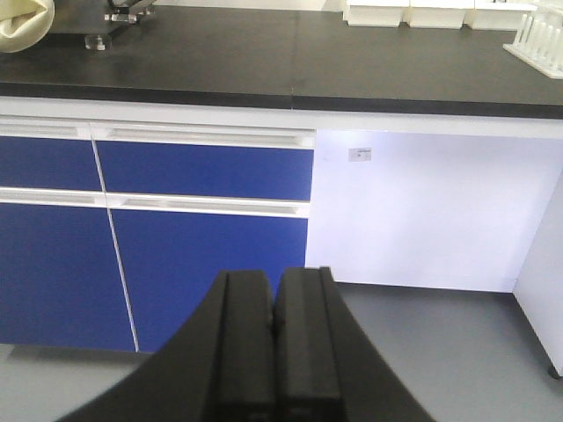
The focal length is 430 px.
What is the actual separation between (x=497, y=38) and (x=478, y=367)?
32.08 inches

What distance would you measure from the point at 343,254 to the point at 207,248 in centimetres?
54.2

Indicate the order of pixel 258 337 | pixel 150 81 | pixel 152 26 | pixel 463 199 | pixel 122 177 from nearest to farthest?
1. pixel 258 337
2. pixel 150 81
3. pixel 122 177
4. pixel 152 26
5. pixel 463 199

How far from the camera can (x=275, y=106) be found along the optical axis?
695 millimetres

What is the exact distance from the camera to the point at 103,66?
0.79 meters

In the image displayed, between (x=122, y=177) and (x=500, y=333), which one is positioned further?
(x=500, y=333)

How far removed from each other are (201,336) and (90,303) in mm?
1005

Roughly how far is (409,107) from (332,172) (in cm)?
48.3

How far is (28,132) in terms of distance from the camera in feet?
2.52

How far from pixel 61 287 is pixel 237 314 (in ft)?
3.26

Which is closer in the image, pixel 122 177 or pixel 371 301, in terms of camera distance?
pixel 122 177

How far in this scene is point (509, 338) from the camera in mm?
1181

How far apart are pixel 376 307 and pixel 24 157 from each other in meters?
0.98

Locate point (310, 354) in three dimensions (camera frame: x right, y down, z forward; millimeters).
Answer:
(7, 29, 79)

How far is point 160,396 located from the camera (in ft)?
0.21

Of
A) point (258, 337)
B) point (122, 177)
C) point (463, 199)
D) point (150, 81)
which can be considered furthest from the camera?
point (463, 199)

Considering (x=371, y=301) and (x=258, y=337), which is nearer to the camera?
(x=258, y=337)

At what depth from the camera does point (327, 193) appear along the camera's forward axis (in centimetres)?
118.6

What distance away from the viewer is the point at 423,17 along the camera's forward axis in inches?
43.13

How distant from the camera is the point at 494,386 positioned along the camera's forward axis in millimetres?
1060

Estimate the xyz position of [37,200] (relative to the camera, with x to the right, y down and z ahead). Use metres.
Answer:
(-0.455, 0.013, 0.846)

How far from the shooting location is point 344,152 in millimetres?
1121

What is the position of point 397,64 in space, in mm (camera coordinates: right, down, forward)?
(246, -252, 849)
